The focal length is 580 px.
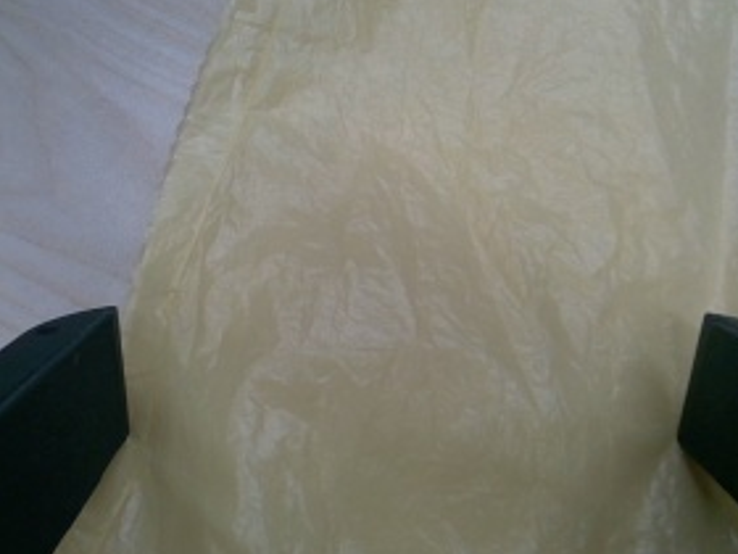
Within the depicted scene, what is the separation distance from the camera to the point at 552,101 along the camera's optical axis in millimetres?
130

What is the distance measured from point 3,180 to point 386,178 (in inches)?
3.10

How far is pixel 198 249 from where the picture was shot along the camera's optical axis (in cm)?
11.0

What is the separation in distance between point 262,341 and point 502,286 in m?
0.046

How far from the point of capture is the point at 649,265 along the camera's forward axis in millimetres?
112

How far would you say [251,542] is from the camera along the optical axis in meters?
0.088

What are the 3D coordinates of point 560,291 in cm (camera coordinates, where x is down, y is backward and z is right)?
(0.3, -10.9, 3.6)

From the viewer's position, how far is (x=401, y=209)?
0.116m

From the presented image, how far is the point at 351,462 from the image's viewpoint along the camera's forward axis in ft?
0.309

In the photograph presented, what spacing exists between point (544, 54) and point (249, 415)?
105 mm

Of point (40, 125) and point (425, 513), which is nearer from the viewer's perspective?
point (425, 513)

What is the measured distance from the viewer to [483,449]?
0.315ft

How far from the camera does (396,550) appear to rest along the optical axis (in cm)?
8.9

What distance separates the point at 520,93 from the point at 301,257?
0.207 feet

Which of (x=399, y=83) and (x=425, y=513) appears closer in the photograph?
(x=425, y=513)

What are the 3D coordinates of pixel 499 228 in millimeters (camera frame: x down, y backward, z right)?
(-10, -115, 26)

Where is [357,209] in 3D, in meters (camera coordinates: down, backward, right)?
(-0.013, -0.115, -0.002)

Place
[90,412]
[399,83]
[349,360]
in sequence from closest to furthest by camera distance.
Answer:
[90,412] < [349,360] < [399,83]

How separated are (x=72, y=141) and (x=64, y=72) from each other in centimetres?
2.0

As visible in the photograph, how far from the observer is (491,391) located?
10.0 centimetres

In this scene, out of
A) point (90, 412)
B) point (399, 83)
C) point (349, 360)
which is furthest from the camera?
point (399, 83)

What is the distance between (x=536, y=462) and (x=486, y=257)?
1.52 inches

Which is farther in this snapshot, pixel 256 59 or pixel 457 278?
pixel 256 59
